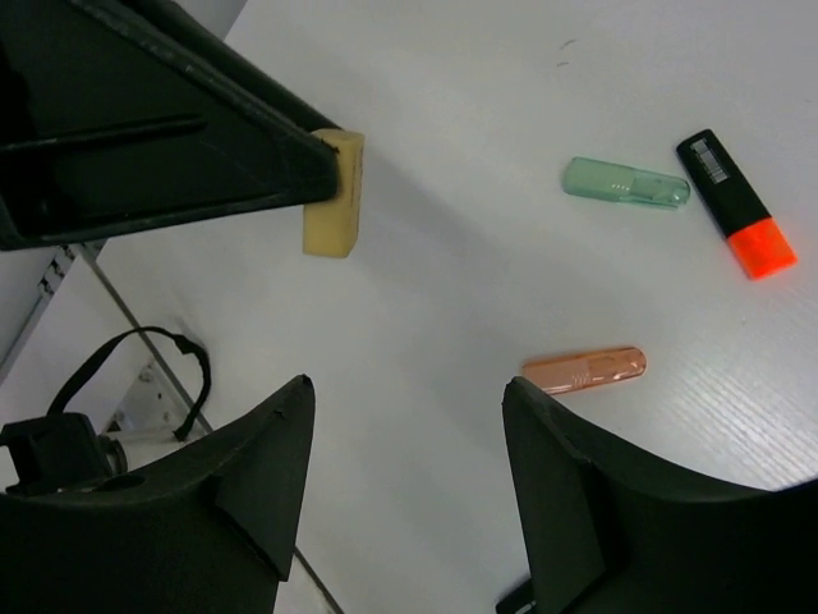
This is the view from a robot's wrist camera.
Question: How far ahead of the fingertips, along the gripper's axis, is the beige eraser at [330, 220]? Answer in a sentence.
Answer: Along where the gripper points, the separation between its tips and the beige eraser at [330, 220] is 0.028 metres.

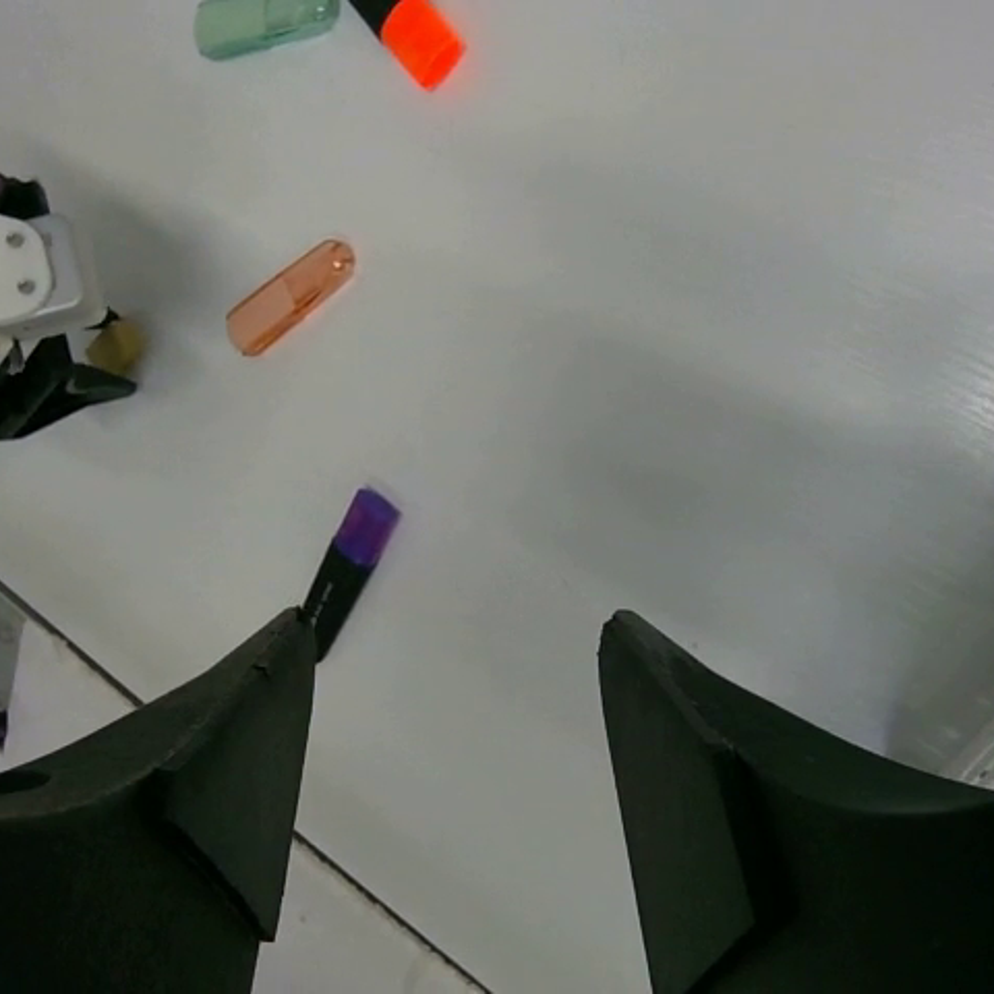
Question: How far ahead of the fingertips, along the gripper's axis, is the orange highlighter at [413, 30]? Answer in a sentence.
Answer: Along where the gripper points, the separation between its tips and the orange highlighter at [413, 30] is 0.312 metres.

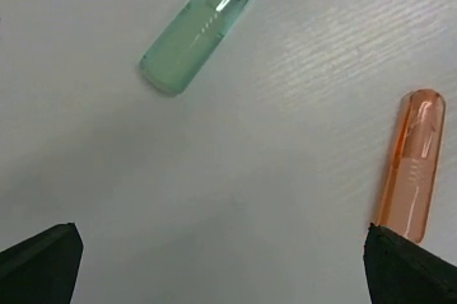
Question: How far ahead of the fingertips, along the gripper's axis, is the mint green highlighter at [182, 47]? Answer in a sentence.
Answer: Along where the gripper points, the separation between its tips and the mint green highlighter at [182, 47] is 0.137 metres.

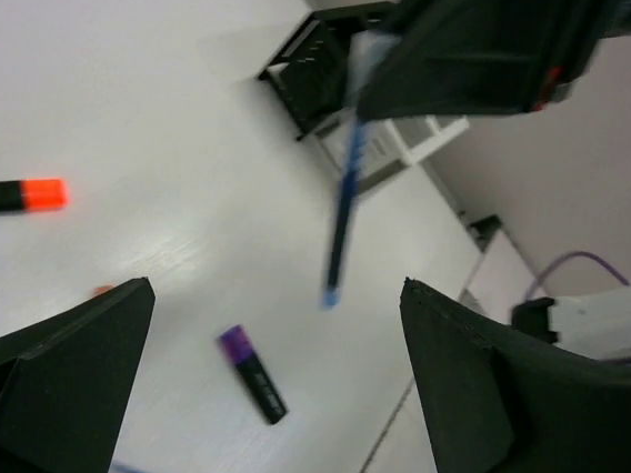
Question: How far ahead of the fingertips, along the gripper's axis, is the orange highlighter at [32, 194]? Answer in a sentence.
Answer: Along where the gripper points, the separation between its tips and the orange highlighter at [32, 194] is 0.187 metres.

